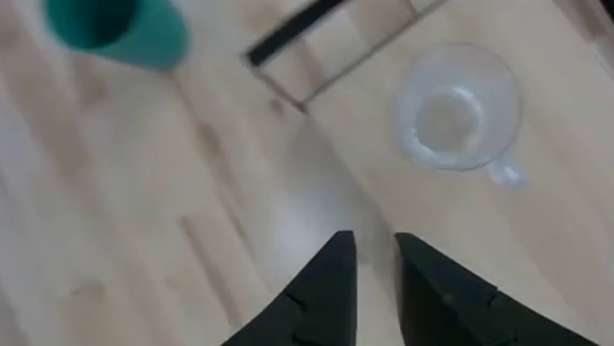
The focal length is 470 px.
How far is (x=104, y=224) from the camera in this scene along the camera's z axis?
43.5cm

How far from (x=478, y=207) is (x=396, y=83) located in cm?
11.0

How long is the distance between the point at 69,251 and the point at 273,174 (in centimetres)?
20.2

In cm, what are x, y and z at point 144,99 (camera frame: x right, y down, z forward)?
(-14.6, -6.6, 43.2)

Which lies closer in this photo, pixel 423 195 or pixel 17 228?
pixel 423 195

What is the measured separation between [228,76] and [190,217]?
129mm

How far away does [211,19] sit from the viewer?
424 millimetres

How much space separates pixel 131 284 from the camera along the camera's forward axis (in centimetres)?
42.9

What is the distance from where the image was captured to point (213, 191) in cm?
41.8

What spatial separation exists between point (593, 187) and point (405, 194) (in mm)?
136

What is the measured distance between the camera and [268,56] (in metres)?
0.228

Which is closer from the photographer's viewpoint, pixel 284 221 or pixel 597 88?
pixel 597 88

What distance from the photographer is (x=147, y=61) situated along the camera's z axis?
1.252ft

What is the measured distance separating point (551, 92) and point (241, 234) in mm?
275

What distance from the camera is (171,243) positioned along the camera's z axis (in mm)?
423

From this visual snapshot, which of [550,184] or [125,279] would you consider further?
[125,279]

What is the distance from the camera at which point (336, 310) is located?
0.223ft

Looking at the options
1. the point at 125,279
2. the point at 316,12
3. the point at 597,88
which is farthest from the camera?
the point at 125,279

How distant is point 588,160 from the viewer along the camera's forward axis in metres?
0.323

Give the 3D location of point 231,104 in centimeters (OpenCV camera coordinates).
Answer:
(-6.6, -6.1, 41.8)

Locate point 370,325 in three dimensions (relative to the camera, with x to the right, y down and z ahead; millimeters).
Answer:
(55, 129, 392)

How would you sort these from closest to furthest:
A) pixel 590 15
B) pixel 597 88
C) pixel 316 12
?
pixel 316 12 → pixel 597 88 → pixel 590 15

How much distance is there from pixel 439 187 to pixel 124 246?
283 millimetres
